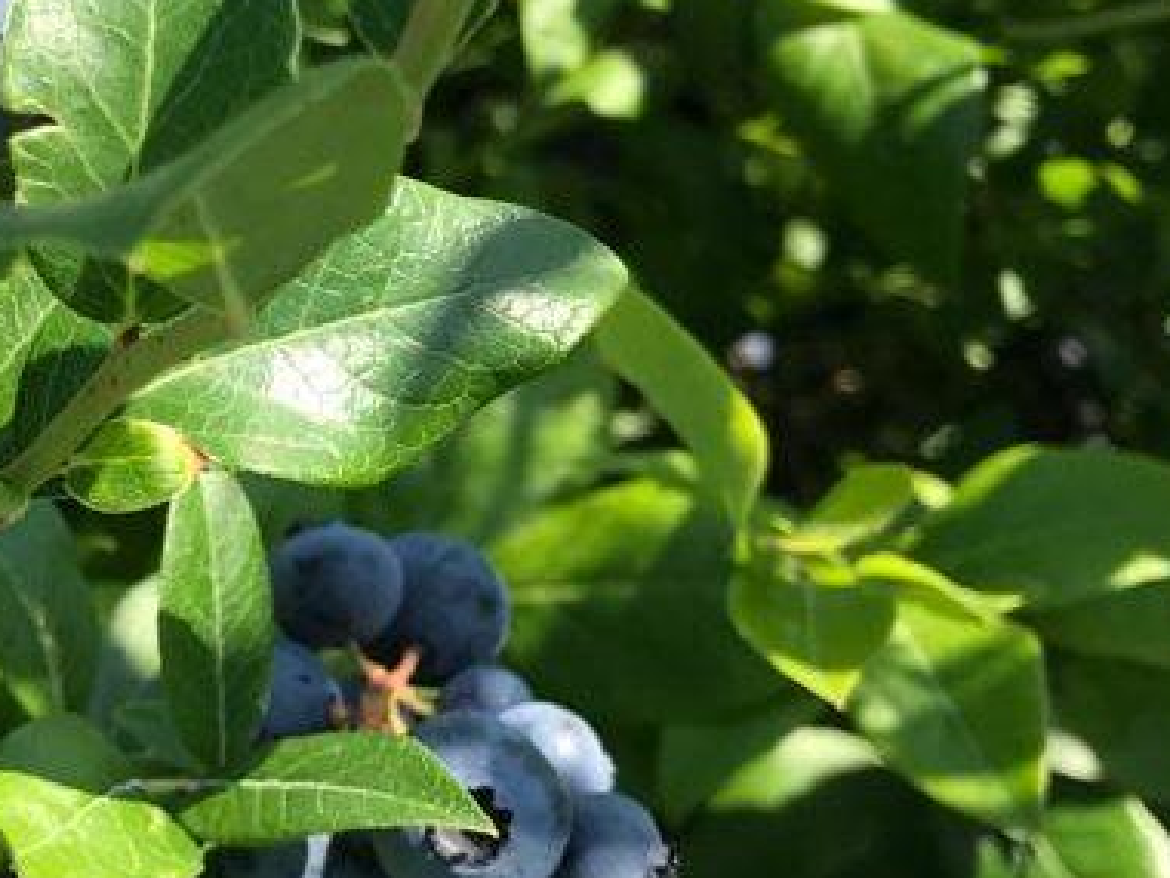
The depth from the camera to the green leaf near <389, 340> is 22.2 cm.
